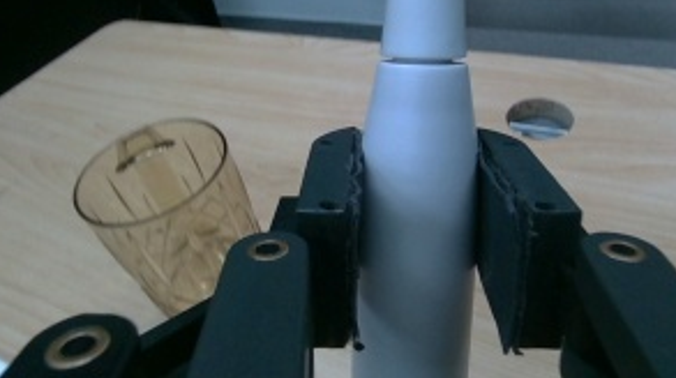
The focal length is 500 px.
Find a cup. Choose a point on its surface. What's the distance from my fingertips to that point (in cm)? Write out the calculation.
Where the fingertips would meet: pixel (410, 167), depth: about 11.2 cm
Cup: pixel (158, 194), depth: about 29.4 cm
Ahead = object depth - fingertip depth = 29.4 - 11.2 = 18.2 cm
Right of the fingertips: about -13.4 cm
Down from the fingertips: about 2.7 cm
Distance = sqrt(ahead^2 + right^2 + down^2) = sqrt(18.2^2 + (-13.4)^2 + 2.7^2) = 22.8 cm
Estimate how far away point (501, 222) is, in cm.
8.3
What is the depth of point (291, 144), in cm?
40.6
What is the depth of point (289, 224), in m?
0.084
